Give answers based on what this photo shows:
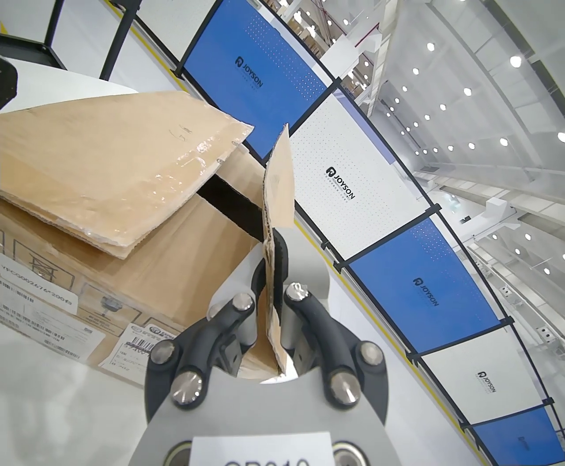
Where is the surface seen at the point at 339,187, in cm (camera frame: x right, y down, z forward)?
(69.0, -54.7, 226.8)

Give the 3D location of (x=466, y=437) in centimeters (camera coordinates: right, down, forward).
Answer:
(240.8, 243.9, 243.6)

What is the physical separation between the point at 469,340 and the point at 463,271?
84.9cm

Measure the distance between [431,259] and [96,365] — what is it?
2639 millimetres

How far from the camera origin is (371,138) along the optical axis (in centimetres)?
198.0

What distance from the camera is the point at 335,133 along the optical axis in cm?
208.3

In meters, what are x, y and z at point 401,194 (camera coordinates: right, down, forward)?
(1.249, -0.436, 2.055)

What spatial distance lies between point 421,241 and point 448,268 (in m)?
0.386

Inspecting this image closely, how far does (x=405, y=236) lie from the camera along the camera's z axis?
217.2 centimetres

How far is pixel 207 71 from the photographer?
2225mm

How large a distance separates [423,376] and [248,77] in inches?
153.72

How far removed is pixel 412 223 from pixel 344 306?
1.084 metres

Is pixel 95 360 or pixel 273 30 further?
pixel 273 30

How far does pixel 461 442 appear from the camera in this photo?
2274mm

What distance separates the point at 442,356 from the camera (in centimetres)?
244.9

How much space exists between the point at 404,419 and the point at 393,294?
1.145 m

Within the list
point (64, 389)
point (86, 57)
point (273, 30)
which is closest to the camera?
point (64, 389)

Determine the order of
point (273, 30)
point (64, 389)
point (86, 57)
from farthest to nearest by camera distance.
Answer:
point (273, 30) → point (86, 57) → point (64, 389)

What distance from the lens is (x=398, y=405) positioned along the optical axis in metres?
1.788

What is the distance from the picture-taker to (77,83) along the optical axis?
391 mm

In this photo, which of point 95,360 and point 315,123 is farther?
point 315,123

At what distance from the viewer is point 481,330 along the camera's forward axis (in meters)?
2.176

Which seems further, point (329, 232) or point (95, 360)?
point (329, 232)
